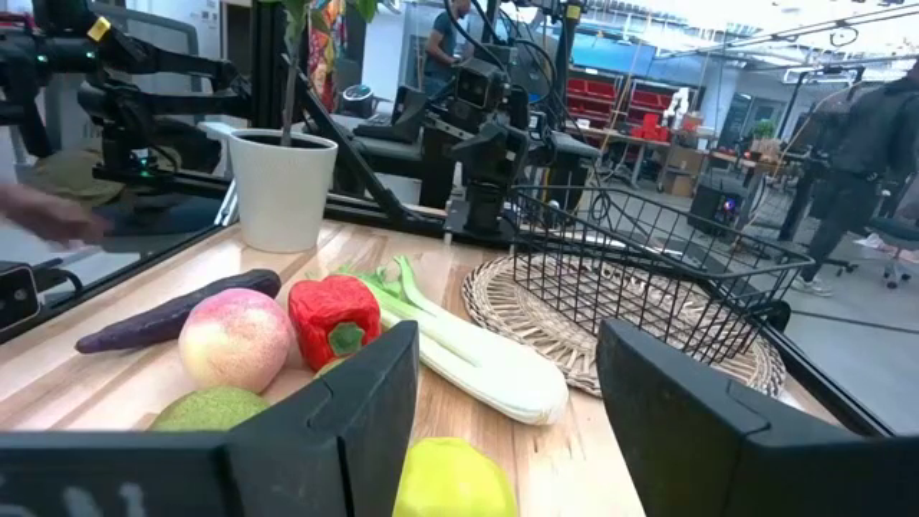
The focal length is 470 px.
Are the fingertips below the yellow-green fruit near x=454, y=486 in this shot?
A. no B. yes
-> A. no
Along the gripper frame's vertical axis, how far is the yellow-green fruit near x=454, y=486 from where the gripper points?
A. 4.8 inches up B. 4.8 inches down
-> B. 4.8 inches down
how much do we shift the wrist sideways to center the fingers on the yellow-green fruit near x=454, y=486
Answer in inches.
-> 0.7 inches left
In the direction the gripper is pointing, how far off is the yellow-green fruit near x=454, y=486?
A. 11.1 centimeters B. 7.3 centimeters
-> B. 7.3 centimeters
